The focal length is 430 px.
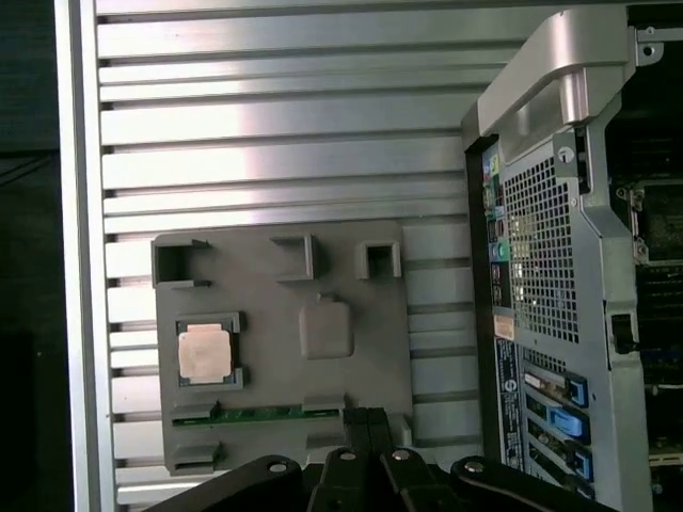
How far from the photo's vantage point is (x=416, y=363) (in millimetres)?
377

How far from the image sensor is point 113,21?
15.12 inches

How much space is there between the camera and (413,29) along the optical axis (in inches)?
15.21

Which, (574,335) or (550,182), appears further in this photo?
(550,182)

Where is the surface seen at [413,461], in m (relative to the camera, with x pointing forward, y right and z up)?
(0.113, 0.020, -0.054)

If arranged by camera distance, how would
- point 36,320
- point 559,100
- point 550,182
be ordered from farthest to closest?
point 36,320 > point 550,182 > point 559,100

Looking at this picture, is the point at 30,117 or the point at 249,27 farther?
the point at 30,117

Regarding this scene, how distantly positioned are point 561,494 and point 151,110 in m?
0.407

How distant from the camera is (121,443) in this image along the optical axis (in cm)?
37.0

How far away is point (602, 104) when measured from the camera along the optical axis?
21.6 cm

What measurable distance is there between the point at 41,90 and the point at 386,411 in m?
1.408

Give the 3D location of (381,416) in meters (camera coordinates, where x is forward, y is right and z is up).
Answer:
(0.153, 0.015, -0.057)

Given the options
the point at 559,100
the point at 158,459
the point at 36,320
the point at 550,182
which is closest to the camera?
the point at 559,100

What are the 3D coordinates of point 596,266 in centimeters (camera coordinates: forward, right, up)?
(21.6, 13.2, -0.3)

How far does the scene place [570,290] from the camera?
0.241 m

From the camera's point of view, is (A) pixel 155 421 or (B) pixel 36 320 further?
(B) pixel 36 320

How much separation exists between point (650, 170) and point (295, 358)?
13.76 inches

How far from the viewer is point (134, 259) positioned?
37.6cm

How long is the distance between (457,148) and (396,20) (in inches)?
5.16

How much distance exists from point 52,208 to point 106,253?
41.15 inches

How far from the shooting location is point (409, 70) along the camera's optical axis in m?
0.386

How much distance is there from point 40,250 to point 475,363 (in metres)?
1.285

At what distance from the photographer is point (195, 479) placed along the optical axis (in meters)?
0.365
